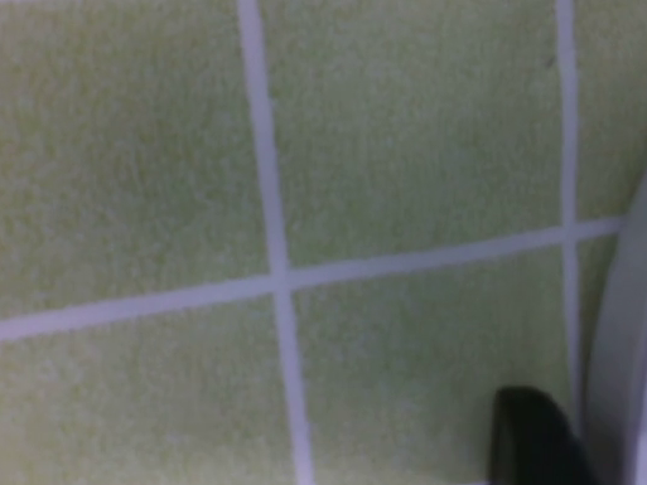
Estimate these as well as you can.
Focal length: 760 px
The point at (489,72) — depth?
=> 12.3 cm.
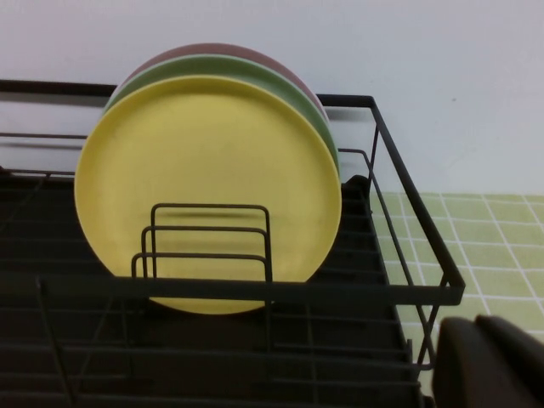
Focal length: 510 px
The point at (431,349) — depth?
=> 34.8 cm.
